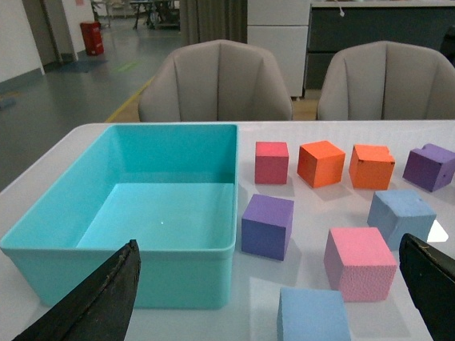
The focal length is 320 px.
the blue block at (313, 329) left/right from fingers:
Right 6.2 cm.
approach-axis distance from the gripper tips to the blue block at (313, 329):
9.3 cm.
